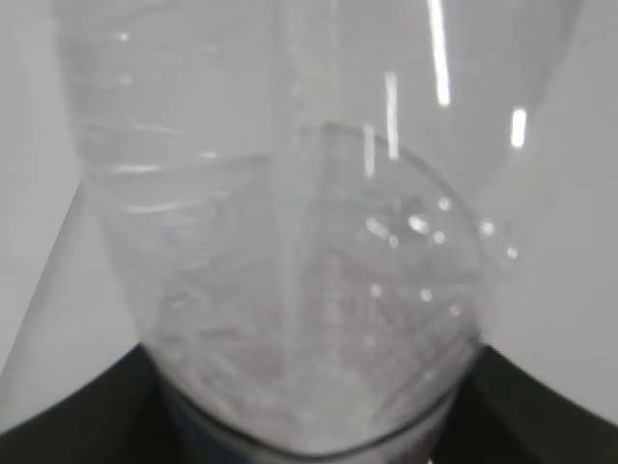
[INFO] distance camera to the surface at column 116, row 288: 47.9 centimeters.
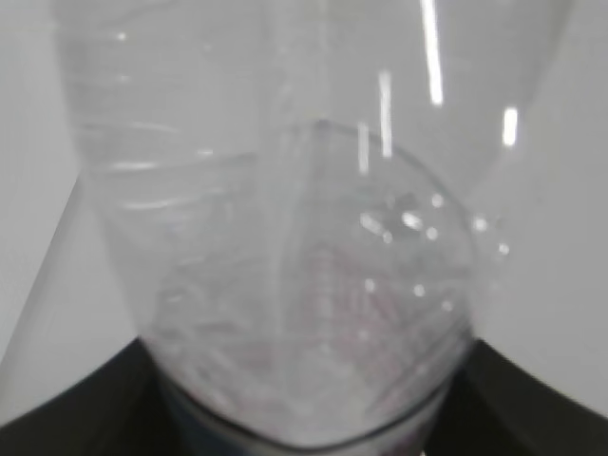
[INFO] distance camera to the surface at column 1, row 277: 45.0 centimeters.
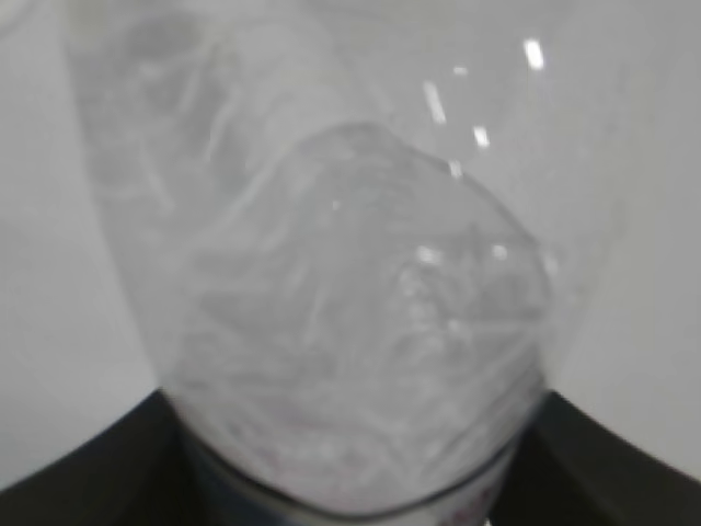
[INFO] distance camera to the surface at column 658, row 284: 28.4 centimeters.
